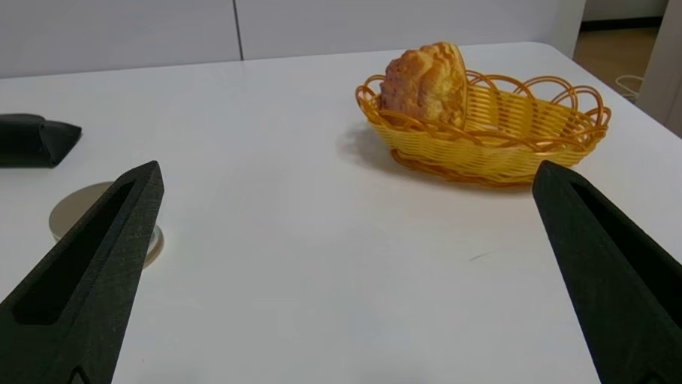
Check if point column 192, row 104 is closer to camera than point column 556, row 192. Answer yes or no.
no
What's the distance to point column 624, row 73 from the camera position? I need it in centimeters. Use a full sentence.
The z-distance from the camera to point column 624, row 73 is 221.7 cm.
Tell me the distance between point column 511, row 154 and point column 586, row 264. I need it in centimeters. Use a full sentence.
Between point column 511, row 154 and point column 586, row 264, the distance is 24.9 cm.
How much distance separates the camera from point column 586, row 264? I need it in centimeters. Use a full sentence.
The camera sees point column 586, row 264 at a depth of 9.7 cm.
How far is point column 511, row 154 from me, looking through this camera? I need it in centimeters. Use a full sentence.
In camera coordinates, point column 511, row 154 has a depth of 33.4 cm.
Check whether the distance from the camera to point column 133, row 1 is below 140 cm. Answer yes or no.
yes
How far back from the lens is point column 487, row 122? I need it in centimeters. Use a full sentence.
The distance between the lens and point column 487, row 122 is 41.8 cm.
